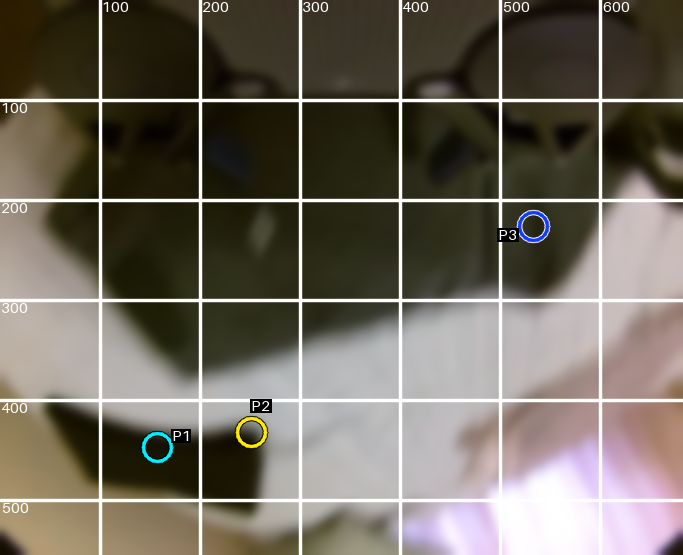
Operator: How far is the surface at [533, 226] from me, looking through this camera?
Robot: Roughly 25 cm.
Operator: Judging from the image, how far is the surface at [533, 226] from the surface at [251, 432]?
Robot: Roughly 41 cm.
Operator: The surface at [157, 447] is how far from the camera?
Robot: It's roughly 32 cm from the lens.
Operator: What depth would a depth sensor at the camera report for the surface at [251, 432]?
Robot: Close to 37 cm.
